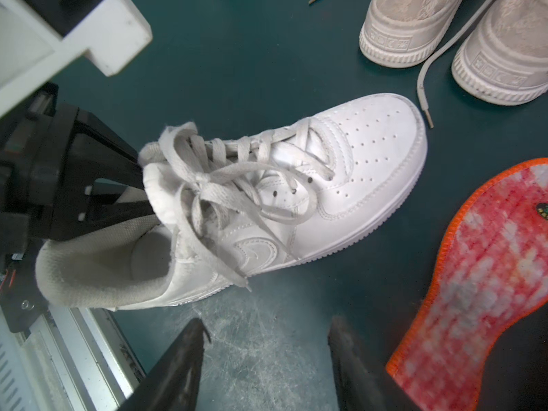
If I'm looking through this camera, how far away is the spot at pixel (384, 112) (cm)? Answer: About 17.9 centimetres from the camera.
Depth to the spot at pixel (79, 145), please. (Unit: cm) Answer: Around 11.6 centimetres.
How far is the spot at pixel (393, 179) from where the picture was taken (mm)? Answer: Estimated at 171 millimetres.
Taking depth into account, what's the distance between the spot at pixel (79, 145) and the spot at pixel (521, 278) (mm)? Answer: They're about 308 millimetres apart.
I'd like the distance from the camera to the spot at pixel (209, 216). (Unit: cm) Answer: Depth: 12.7 centimetres.
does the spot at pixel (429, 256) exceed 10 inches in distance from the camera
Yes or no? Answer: no
